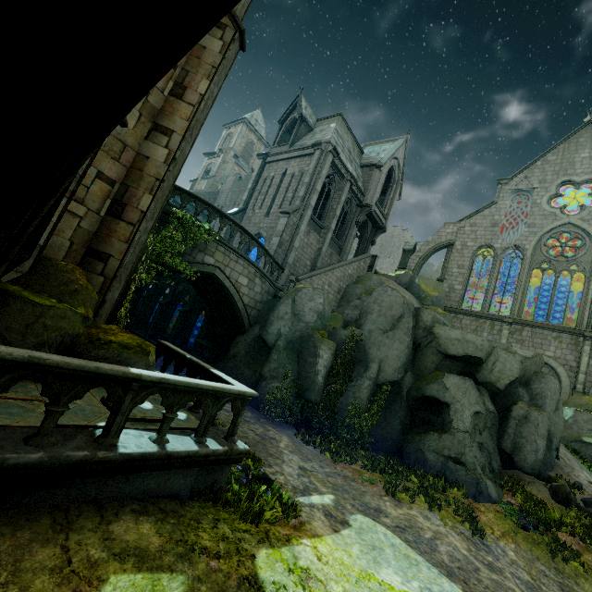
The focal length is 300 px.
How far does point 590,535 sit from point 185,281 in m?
24.3

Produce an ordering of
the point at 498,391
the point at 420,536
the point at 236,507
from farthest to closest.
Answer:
the point at 498,391, the point at 420,536, the point at 236,507

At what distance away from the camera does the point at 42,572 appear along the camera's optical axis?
2.63 metres

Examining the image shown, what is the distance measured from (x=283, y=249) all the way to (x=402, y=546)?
17.2 m

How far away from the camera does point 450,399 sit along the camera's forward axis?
12.8 metres

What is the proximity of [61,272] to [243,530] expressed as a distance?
236 inches

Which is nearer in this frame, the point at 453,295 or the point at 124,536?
the point at 124,536

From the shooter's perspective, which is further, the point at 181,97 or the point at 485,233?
the point at 485,233

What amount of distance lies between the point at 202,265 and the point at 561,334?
2681 centimetres

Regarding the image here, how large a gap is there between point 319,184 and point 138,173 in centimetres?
1643

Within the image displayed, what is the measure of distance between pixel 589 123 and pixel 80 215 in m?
40.2

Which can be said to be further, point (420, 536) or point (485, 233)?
point (485, 233)

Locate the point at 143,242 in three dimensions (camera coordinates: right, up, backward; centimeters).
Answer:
(-399, 139, -776)

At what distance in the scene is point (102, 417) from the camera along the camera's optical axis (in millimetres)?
4270

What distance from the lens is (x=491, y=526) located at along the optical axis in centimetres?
950

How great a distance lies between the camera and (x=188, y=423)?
5289 millimetres

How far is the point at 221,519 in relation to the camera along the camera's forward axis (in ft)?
14.9

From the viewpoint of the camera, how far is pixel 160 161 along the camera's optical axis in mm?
7629

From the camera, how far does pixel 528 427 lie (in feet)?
43.3

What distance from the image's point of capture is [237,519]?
4789 mm

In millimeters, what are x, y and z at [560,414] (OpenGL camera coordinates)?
(12728, -5729, -14266)

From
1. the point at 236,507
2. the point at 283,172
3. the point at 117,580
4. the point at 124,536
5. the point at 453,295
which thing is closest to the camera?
the point at 117,580

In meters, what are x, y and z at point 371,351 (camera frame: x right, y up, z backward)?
(3.81, -2.78, -14.95)
